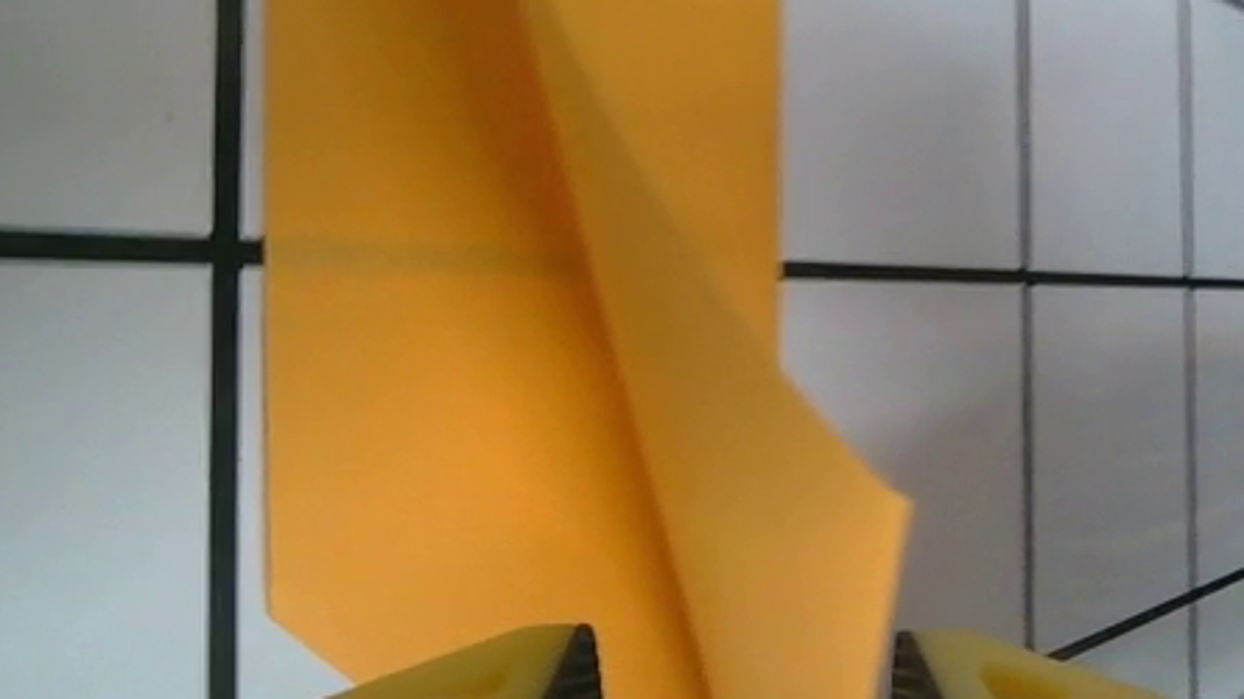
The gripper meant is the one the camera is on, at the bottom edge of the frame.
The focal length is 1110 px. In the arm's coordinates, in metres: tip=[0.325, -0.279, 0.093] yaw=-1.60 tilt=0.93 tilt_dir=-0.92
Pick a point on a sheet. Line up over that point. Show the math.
Sheet: at (457, 381)
Going straight down, the gripper lands at: (304, 551)
Offset right in the picture ≈ 0.023 m
Offset up in the picture ≈ 0.024 m
Picture right, in the arm's axes = (cos(yaw), sin(yaw)) = (cos(-1.60), sin(-1.60)) = (-0.029, -1.000)
Picture up, in the arm's axes = (-sin(yaw), cos(yaw)) = (1.000, -0.029)
Move = offset right · picture right + offset up · picture up = 0.023 · (-0.029, -1.000) + 0.024 · (1.000, -0.029) = (0.023, -0.024) m
Goal = tip + move = (0.325, -0.279) + (0.023, -0.024) = (0.348, -0.303) m
Distance to move = √(0.023² + (-0.024)²) = 0.033 m
Lined up before the move (within 0.02 m)? 0.033 ≥ 0.02, so no
